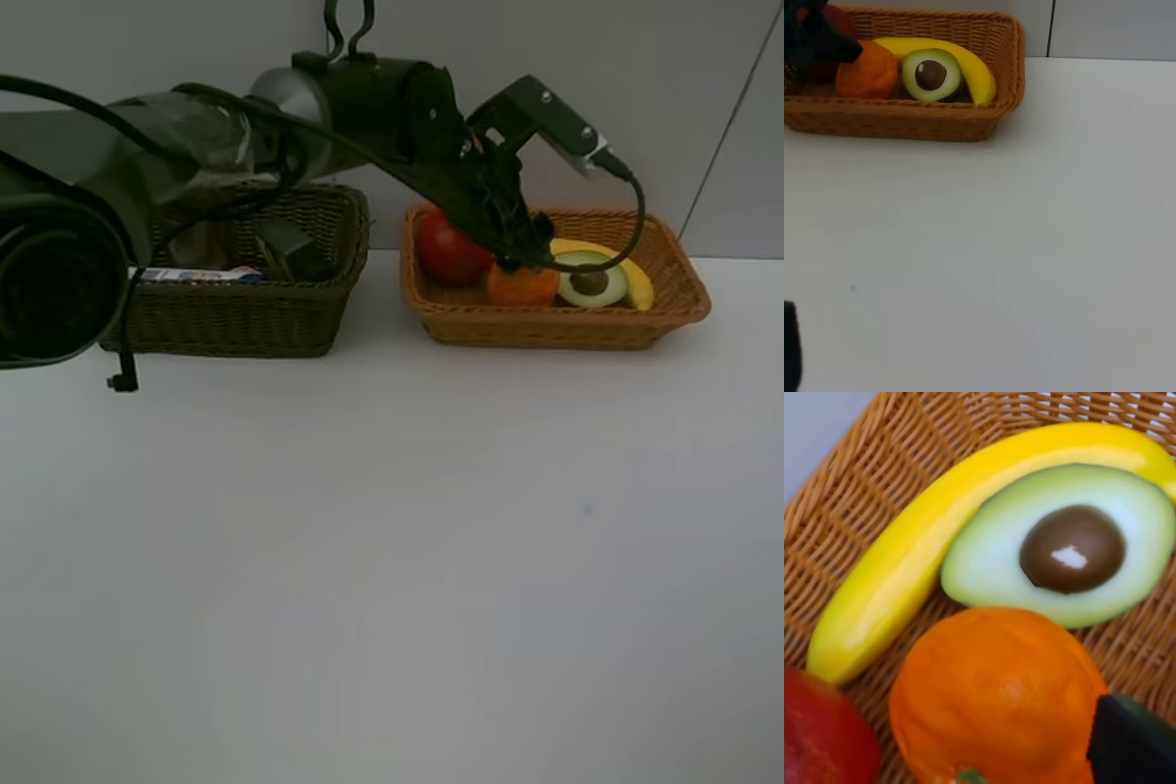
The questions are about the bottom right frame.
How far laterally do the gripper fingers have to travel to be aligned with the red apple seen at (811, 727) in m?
left 0.036 meters
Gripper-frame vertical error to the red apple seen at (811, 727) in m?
down 0.019 meters
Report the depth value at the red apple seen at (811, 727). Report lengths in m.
0.149 meters
